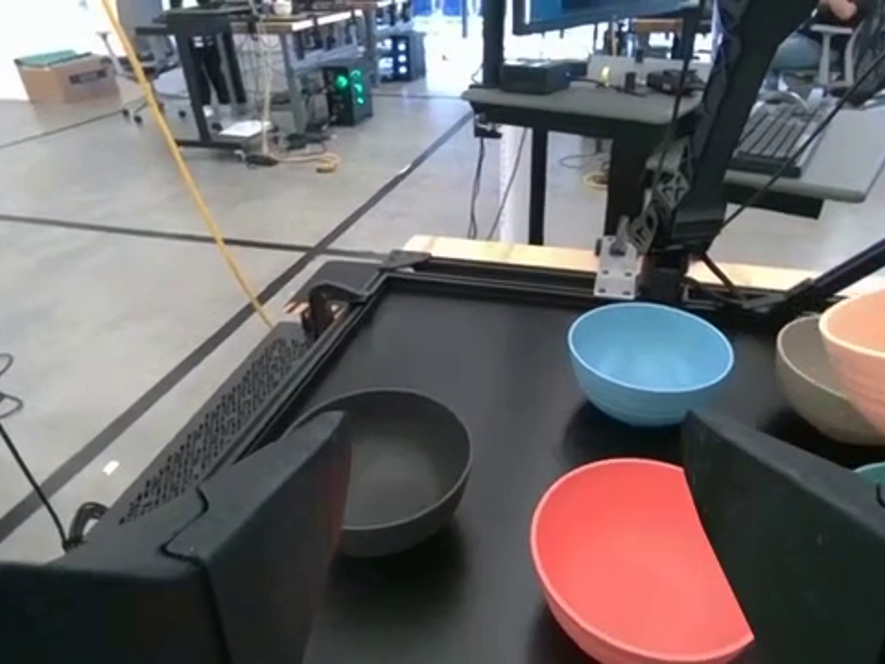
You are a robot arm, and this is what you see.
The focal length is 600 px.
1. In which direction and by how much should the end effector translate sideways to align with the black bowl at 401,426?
Around 2.6 inches to the left.
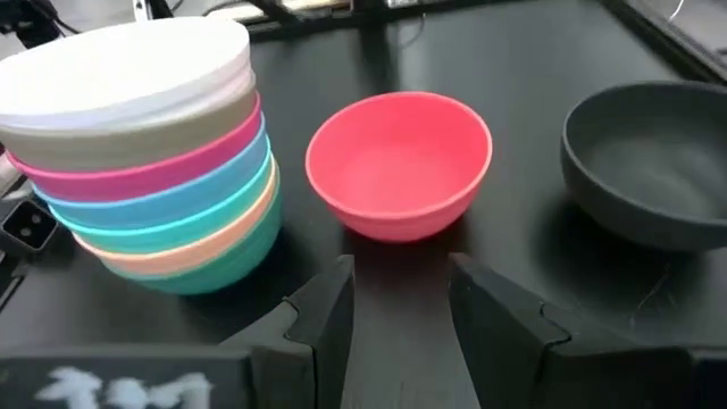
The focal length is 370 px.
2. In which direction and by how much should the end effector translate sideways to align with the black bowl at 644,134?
Around 9.0 inches to the right.
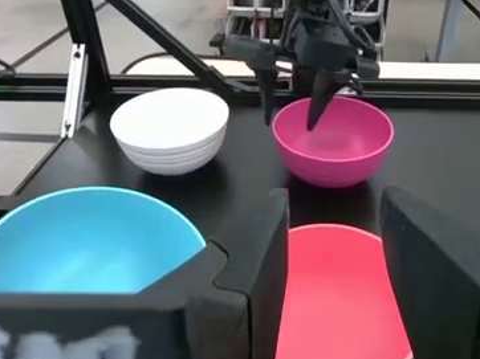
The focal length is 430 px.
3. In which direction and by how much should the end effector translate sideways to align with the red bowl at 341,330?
Around 1.2 inches to the right.
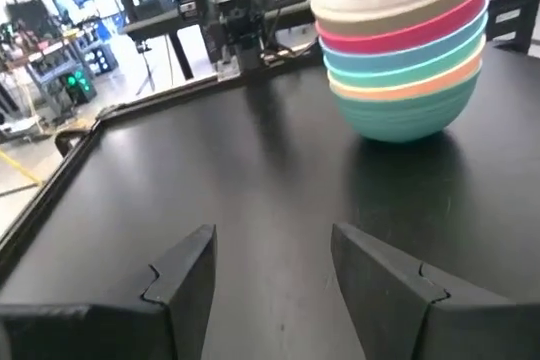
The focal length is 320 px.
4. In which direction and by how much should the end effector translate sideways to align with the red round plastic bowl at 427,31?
Around 5.2 inches to the right.
